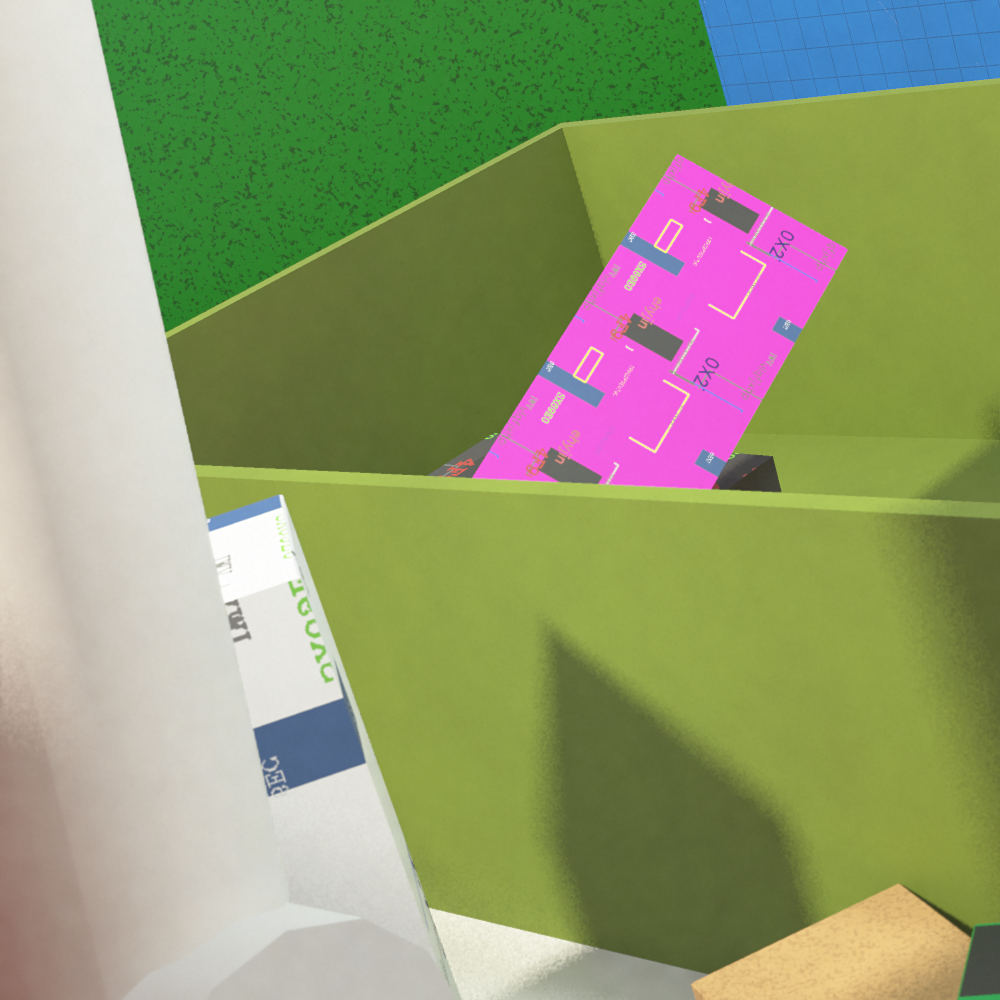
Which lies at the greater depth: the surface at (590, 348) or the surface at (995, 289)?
The surface at (995, 289)
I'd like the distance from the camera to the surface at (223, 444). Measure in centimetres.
Roughly 106.8 centimeters
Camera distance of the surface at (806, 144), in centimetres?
Roughly 110.7 centimeters
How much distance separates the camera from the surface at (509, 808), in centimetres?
Roughly 80.5 centimeters
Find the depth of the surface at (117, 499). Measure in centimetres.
Roughly 47.0 centimeters
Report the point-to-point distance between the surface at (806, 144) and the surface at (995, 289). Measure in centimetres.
Roughly 11.1 centimeters
